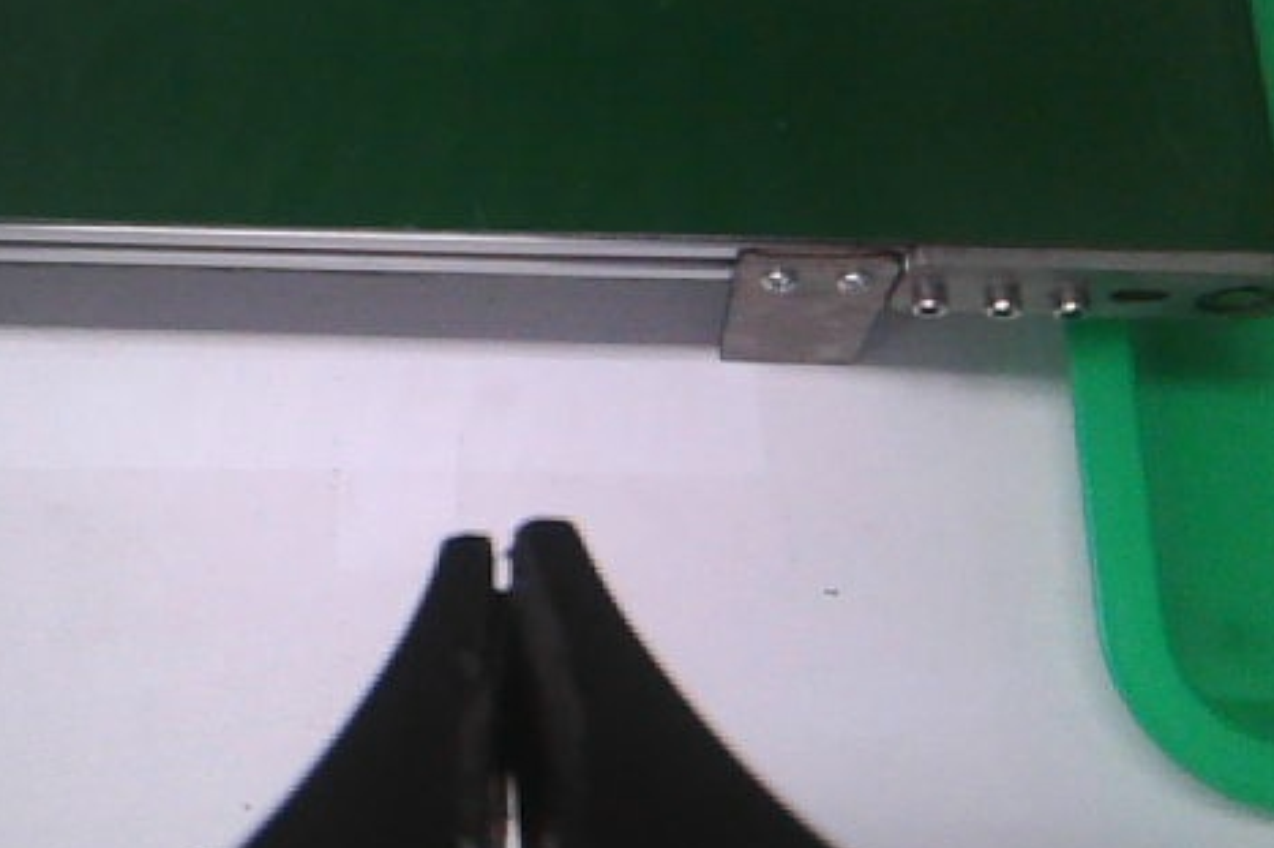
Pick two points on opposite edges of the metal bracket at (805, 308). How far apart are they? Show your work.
True span ~ 3.4 cm
Opposite edges: (729, 308), (882, 308)
Span in pixels = 882 - 729 = 153 px
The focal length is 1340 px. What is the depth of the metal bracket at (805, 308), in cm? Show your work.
Depth = focal length * true span / span in pixels = 1340 * 3.4 / 153 = 29.8 cm
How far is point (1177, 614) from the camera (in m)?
0.316
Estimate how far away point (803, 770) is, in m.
0.311
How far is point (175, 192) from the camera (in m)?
0.297
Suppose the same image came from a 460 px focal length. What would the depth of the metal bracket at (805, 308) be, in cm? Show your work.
Depth = focal length * true span / span in pixels = 460 * 3.4 / 153 = 10.2 cm
